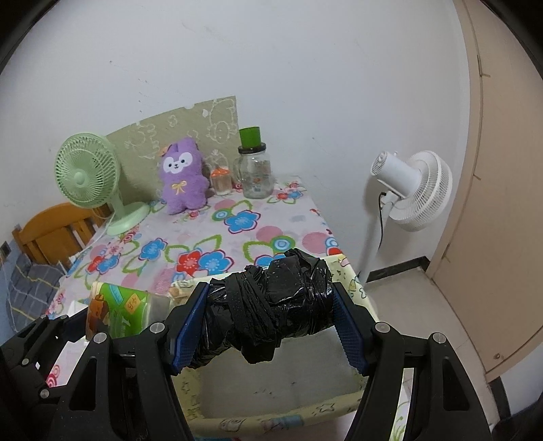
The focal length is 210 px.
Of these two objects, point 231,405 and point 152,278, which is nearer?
point 231,405

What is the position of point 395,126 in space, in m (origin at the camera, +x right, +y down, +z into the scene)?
(0.466, -0.394, 0.598)

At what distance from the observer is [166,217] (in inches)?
21.31

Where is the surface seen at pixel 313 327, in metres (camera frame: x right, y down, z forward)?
(0.022, 0.049, 0.098)

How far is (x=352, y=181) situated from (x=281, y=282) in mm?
718

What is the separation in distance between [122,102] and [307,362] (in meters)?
0.797

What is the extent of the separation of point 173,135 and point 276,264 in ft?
2.031

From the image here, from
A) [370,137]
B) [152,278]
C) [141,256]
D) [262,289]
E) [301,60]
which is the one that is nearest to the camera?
[262,289]

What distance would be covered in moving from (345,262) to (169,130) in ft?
2.026

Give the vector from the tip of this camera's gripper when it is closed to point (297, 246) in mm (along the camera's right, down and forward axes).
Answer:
(51, -11, 258)

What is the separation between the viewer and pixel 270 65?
465 mm

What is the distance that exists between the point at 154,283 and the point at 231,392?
25.0 centimetres

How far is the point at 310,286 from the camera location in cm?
10.1

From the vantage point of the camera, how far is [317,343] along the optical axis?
0.735 ft

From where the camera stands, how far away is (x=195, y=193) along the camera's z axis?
53.4 centimetres

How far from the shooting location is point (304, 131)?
60.0cm

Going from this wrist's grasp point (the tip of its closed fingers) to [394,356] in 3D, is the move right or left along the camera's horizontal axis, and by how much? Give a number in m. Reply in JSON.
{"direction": "right", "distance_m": 0.042}

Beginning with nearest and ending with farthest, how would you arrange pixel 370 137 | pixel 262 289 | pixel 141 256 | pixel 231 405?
1. pixel 262 289
2. pixel 231 405
3. pixel 141 256
4. pixel 370 137

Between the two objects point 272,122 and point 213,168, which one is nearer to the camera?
point 272,122

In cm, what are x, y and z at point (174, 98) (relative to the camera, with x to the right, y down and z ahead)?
(-28.5, -39.9, 48.4)

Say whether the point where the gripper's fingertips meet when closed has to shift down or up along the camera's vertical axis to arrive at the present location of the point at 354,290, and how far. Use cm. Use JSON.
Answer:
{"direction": "down", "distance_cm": 2.1}

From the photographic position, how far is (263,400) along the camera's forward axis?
0.173 m

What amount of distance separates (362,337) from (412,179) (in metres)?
0.641

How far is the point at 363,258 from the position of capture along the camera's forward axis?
969 mm

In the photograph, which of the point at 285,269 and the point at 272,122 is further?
the point at 272,122

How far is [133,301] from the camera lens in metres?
0.107

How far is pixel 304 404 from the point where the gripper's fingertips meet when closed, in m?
0.154
